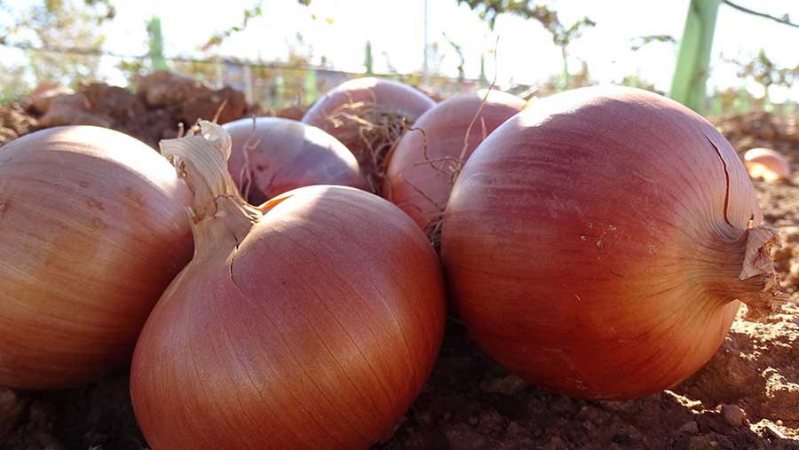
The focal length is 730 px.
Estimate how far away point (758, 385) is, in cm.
24.5
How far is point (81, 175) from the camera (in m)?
0.23
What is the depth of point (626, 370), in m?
0.22
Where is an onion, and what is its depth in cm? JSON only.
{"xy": [606, 244], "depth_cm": 21.0}
